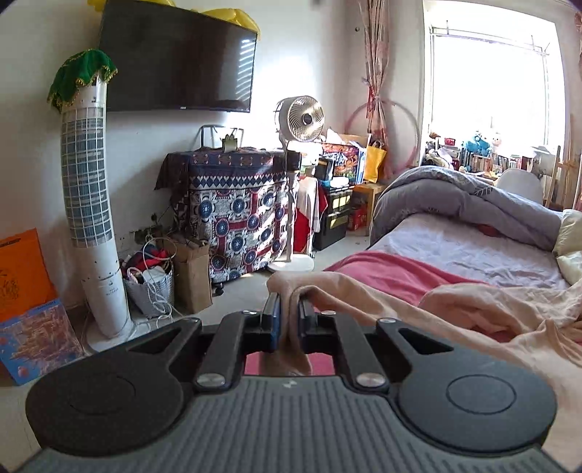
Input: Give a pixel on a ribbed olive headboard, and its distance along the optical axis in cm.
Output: I don't see any ribbed olive headboard in this image.
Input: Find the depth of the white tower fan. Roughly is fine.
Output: 72 centimeters.
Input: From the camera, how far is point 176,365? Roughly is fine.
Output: 7 centimeters.
